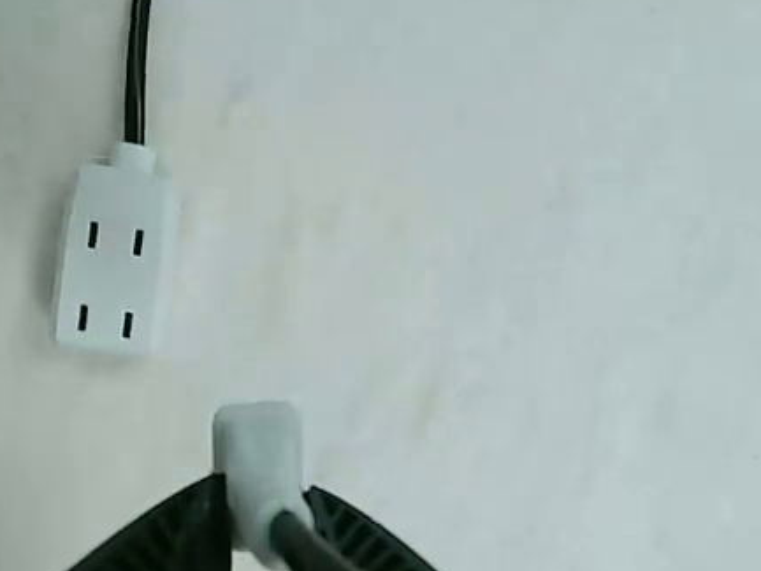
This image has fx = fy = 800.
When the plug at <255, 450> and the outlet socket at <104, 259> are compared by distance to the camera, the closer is the plug.
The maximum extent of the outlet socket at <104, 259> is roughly 5.9 centimeters.
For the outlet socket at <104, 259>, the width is 2.9 centimeters.
